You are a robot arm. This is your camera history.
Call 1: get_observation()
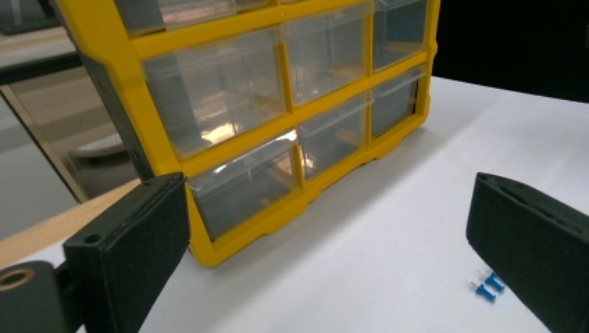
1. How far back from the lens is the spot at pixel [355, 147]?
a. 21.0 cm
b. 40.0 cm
b
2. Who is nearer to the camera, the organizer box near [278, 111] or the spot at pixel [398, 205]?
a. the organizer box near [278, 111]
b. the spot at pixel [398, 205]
a
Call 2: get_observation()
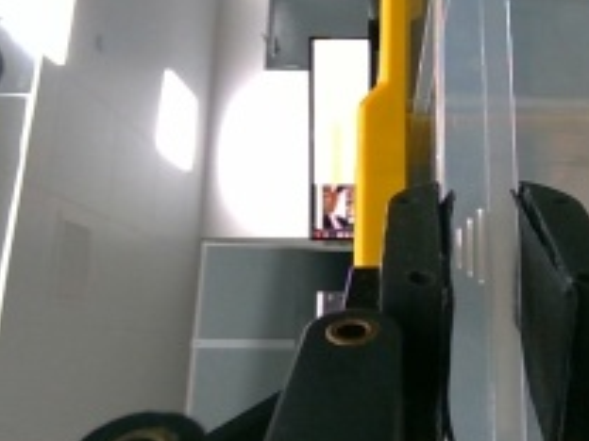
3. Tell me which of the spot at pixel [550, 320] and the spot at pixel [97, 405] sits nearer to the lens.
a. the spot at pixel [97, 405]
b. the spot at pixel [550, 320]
b
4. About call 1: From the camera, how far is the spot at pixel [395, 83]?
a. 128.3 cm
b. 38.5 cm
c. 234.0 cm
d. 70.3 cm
b
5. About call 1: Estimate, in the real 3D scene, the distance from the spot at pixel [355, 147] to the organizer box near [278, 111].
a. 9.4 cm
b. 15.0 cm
b
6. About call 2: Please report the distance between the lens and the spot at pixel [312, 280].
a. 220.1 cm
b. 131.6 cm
a
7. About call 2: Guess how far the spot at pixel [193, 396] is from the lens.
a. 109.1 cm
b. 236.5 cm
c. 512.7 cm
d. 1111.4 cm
b
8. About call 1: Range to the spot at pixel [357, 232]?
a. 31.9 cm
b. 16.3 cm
a
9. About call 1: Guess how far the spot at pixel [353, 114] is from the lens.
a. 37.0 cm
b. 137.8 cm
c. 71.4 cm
a
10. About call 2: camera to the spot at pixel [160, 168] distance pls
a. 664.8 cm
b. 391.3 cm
b
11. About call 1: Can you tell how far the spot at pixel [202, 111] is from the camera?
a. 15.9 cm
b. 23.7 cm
b
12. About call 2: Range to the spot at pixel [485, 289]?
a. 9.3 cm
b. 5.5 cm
a
